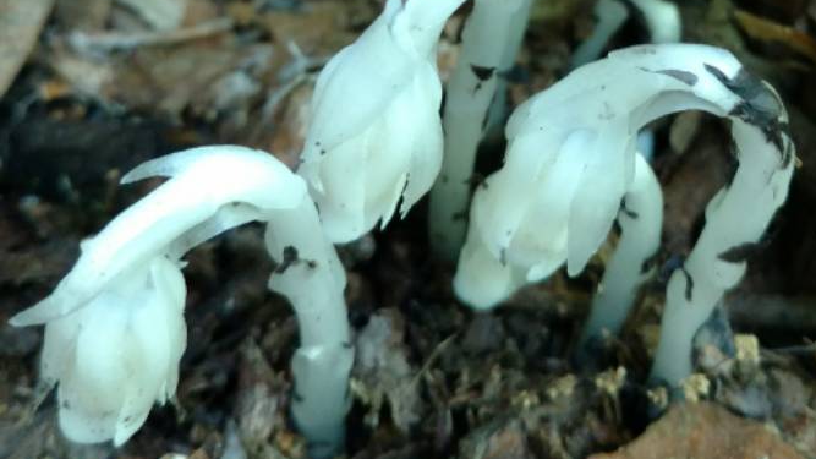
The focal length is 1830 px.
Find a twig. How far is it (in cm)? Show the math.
Position in the image: (147, 37)
Endpoints: (71, 44), (234, 25)
Apparent span = sqrt((234 - 71)^2 + (44 - 25)^2) = 164 px
True span: about 1.7 cm
Distance from the camera = focal length * true span / apparent span = 1830 * 1.7 / 164 = 19.0 cm
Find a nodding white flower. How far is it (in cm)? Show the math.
Position in the image: (618, 184)
Endpoints: (454, 284), (779, 103)
Apparent span = sqrt((779 - 454)^2 + (284 - 103)^2) = 372 px
True span: about 2.8 cm
Distance from the camera = focal length * true span / apparent span = 1830 * 2.8 / 372 = 13.8 cm
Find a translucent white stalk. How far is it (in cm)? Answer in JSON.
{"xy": [474, 98], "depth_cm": 15.7}
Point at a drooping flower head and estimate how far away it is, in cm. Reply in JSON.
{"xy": [395, 88], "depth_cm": 13.3}
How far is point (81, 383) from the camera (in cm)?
13.5
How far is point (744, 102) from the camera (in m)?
0.135
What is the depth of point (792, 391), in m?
0.162
